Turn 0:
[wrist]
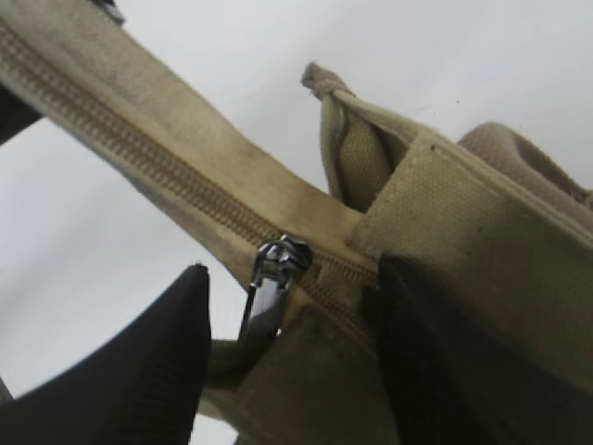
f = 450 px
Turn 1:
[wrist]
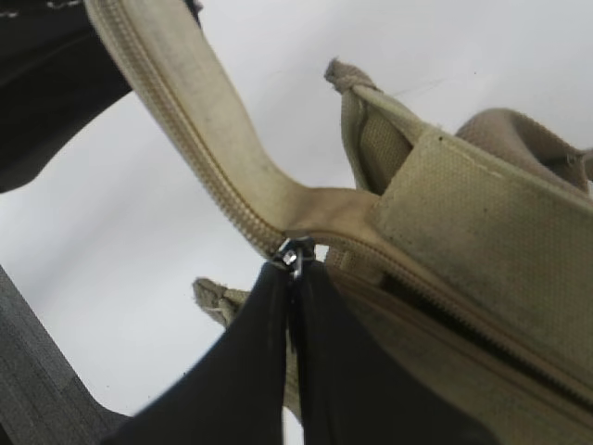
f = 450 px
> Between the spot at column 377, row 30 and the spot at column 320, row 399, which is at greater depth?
the spot at column 377, row 30
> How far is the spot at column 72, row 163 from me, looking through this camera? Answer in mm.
roughly 423 millimeters
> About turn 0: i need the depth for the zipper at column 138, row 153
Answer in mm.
roughly 100 millimeters
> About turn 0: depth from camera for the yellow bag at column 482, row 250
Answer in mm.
roughly 111 millimeters
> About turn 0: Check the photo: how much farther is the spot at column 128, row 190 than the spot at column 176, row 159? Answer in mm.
roughly 261 millimeters
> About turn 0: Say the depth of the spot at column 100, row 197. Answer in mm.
roughly 370 millimeters
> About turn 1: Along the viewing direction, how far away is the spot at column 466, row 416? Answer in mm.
roughly 59 millimeters
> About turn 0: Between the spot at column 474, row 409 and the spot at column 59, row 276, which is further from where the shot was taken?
the spot at column 59, row 276
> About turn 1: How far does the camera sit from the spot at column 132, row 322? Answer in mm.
roughly 374 millimeters
